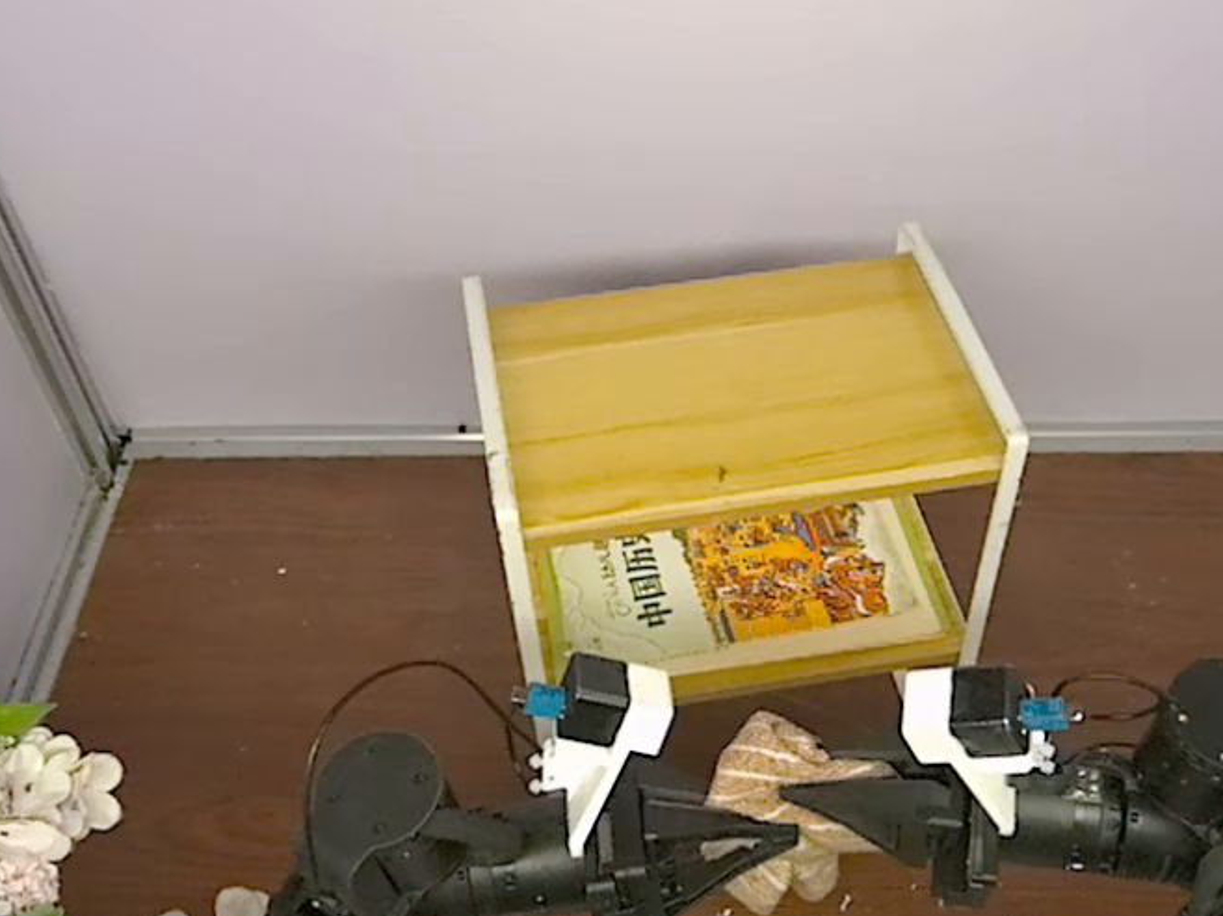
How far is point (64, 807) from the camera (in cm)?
69.0
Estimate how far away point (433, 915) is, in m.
0.636
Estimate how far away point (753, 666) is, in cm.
87.2
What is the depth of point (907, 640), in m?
0.885
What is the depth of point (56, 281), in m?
1.162
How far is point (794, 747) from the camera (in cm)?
62.9
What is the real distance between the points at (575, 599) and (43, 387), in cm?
58.6
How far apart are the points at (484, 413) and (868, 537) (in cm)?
31.1
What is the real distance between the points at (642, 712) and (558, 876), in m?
0.097
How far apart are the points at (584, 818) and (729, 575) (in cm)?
33.0
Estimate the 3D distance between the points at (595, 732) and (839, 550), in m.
0.370
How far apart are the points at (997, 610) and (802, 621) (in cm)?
12.5
